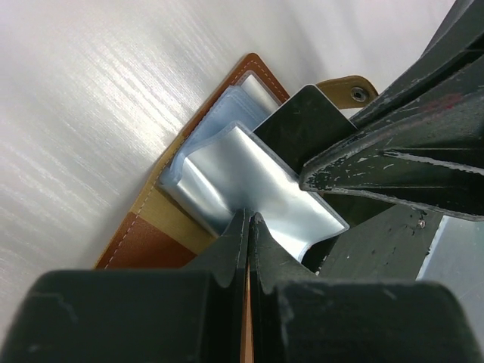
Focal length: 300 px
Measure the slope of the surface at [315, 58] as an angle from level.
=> 0°
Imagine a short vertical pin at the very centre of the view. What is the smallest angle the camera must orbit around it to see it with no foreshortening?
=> 57°
